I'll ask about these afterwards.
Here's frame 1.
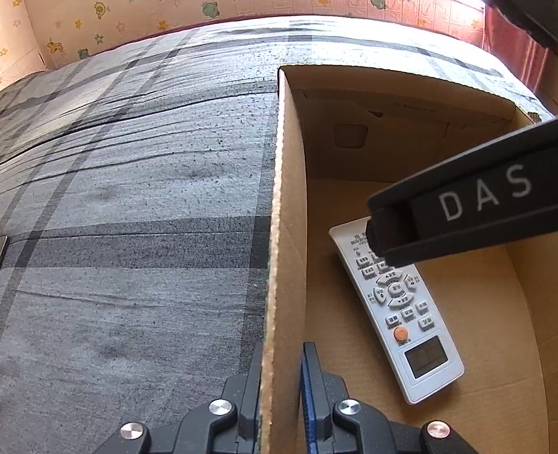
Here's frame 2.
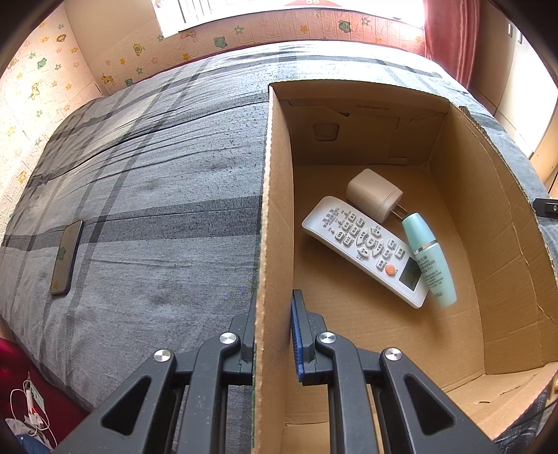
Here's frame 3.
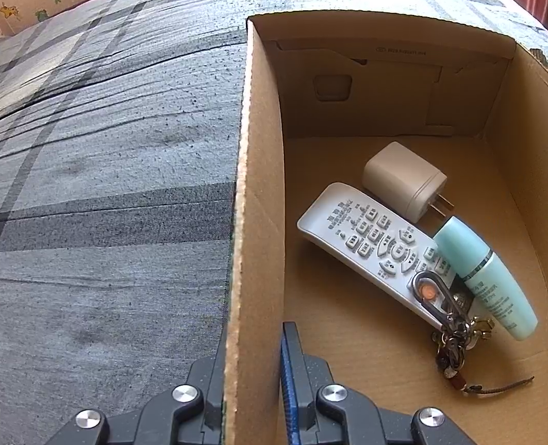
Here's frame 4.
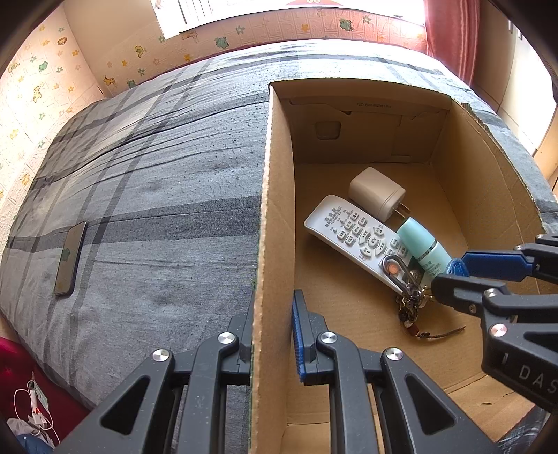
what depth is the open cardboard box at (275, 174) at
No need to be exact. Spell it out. four inches
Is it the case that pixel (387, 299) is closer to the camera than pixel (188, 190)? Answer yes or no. yes
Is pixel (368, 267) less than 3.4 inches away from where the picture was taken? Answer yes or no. no
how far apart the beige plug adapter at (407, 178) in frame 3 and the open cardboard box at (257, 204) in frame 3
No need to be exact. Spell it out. five inches
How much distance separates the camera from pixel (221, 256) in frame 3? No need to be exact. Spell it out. eight inches
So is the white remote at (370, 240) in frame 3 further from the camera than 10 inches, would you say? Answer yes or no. no
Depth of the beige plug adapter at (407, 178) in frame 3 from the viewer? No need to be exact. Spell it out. eight inches
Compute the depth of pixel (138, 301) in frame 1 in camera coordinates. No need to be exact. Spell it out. eight inches
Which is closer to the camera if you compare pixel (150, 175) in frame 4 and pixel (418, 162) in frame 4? pixel (418, 162) in frame 4
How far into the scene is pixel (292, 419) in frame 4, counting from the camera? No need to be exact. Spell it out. five inches
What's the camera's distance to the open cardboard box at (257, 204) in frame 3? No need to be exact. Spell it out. four inches
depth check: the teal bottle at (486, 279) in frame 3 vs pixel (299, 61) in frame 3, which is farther pixel (299, 61) in frame 3
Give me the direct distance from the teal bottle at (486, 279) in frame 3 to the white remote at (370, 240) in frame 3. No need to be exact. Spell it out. three inches
